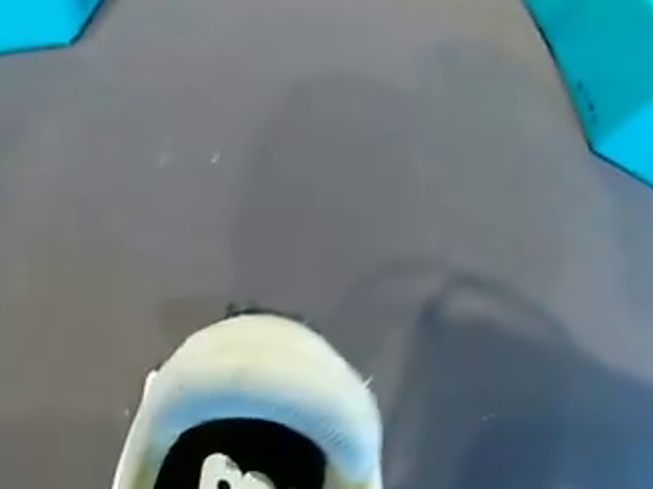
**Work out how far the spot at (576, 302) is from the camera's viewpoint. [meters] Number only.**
0.242

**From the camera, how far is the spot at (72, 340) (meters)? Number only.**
0.162

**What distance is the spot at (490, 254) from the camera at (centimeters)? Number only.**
23.5

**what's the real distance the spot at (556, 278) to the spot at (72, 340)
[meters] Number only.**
0.277

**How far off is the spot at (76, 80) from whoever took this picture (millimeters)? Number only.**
219

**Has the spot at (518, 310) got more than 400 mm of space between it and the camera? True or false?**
false

